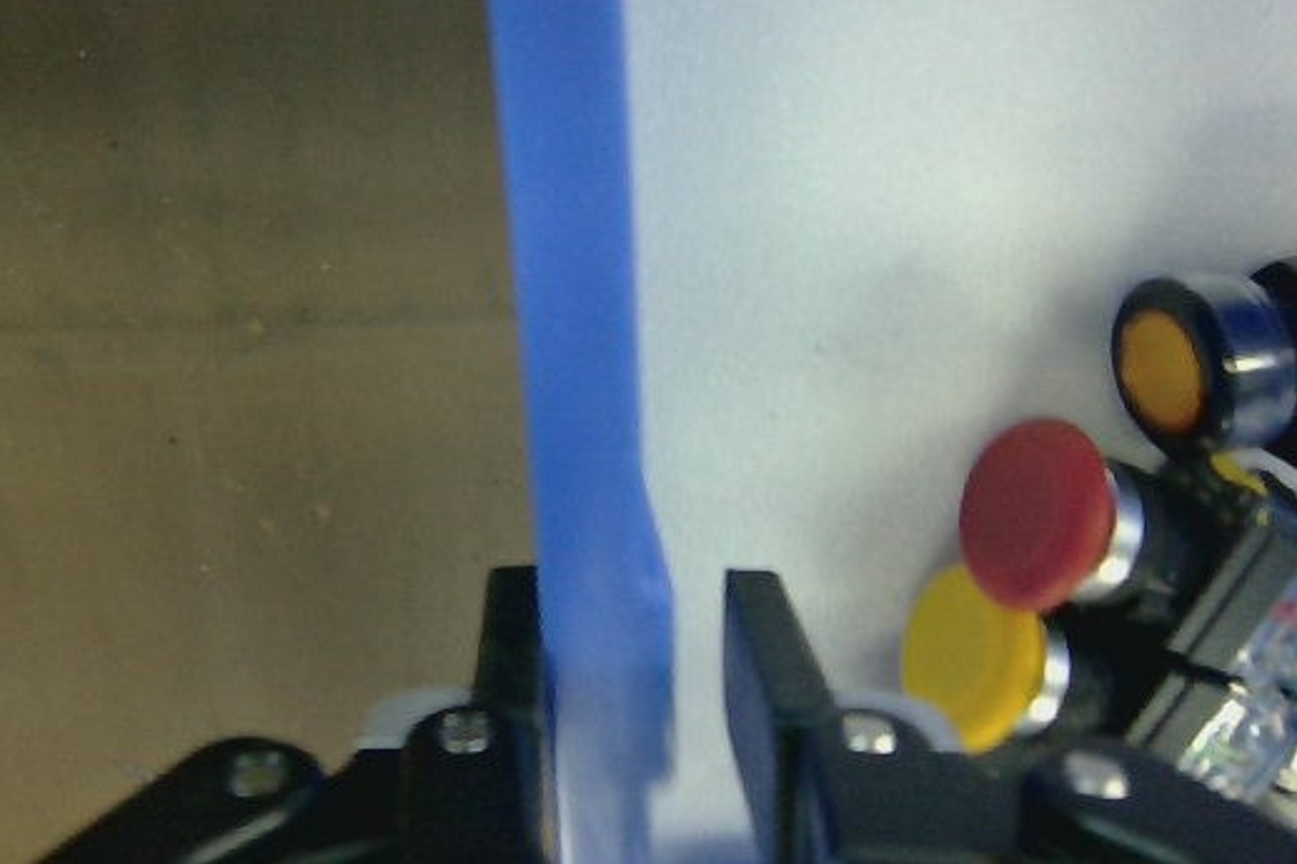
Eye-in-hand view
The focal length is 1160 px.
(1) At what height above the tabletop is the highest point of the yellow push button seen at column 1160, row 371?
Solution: Approx. 3.6cm
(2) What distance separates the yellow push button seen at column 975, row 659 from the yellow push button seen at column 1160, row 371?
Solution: Approx. 7.5cm
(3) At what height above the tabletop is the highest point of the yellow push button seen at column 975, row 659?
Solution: Approx. 4.6cm
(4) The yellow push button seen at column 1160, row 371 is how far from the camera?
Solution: Approx. 24.4cm
